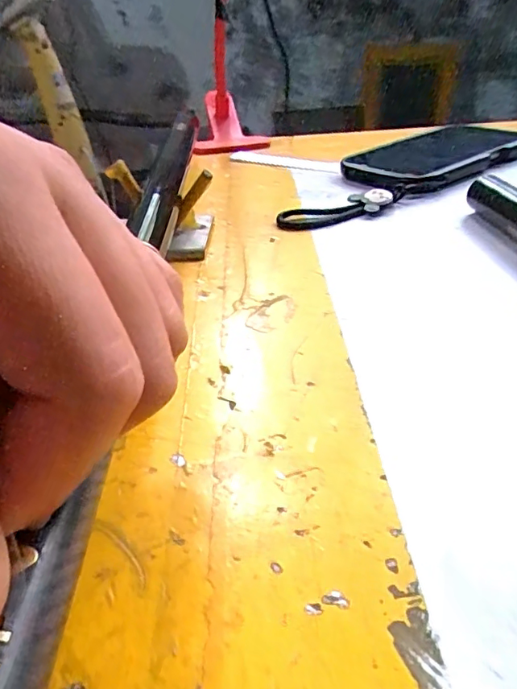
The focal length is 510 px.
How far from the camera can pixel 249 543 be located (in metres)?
0.13

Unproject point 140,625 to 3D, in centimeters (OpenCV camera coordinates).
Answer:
(-2.7, 6.5, 11.8)

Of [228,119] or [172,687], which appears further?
[228,119]

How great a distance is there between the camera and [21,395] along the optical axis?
82 mm

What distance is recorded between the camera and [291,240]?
301 millimetres

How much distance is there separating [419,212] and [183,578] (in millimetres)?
271

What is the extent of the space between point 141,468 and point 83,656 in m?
0.05

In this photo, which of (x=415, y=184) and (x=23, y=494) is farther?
(x=415, y=184)

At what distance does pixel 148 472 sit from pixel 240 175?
0.32 m

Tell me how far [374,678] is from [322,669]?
0.035 feet

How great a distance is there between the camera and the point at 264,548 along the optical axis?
133mm

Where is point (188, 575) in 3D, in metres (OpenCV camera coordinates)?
(-0.018, 0.058, 0.128)

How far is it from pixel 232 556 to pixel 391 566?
0.04m

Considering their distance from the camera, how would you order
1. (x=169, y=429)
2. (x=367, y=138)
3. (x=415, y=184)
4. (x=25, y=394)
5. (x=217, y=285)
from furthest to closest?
(x=367, y=138), (x=415, y=184), (x=217, y=285), (x=169, y=429), (x=25, y=394)

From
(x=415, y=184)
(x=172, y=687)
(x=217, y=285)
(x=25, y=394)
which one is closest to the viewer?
(x=25, y=394)

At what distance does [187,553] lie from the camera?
0.13m

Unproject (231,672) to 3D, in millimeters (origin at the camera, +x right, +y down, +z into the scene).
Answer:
(-6, 70, 109)

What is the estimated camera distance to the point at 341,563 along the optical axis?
0.421ft

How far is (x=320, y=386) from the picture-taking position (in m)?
0.19

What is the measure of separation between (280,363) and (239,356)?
0.058 ft

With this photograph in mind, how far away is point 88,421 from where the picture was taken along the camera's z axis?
0.09m

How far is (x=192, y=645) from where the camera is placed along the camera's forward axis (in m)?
0.11
